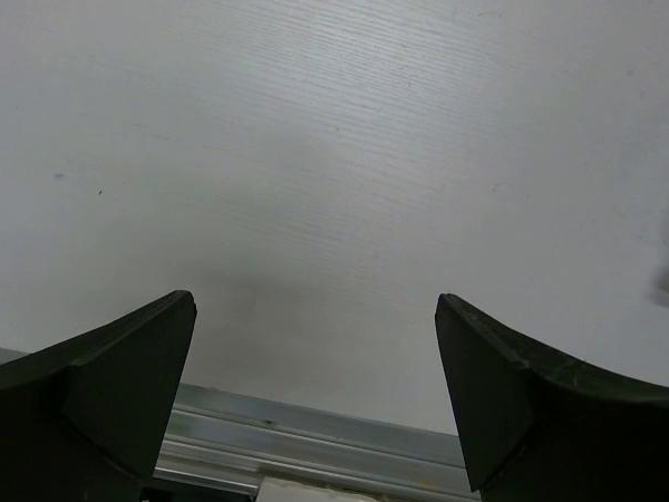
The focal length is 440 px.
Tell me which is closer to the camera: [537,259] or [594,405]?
[594,405]

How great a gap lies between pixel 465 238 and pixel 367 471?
0.211 metres

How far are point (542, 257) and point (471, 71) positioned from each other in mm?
146

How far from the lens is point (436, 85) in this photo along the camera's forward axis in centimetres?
29.7

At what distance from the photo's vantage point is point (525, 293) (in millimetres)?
337

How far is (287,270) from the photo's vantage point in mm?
315

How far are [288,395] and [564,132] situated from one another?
28.1cm

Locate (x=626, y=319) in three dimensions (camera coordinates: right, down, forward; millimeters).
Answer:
(234, 55, 351)

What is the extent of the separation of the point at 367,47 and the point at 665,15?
0.672 ft

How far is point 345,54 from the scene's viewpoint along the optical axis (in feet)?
0.941

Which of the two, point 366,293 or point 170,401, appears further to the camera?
point 366,293

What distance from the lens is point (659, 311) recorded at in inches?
13.88

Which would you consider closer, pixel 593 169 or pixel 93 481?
pixel 93 481

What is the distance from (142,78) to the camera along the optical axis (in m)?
0.279

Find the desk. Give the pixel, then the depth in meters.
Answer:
(337, 126), 0.297 meters

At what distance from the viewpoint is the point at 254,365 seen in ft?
1.080

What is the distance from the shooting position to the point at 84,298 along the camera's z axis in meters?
0.306

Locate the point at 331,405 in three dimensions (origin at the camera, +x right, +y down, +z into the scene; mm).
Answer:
(-2, 121, 343)
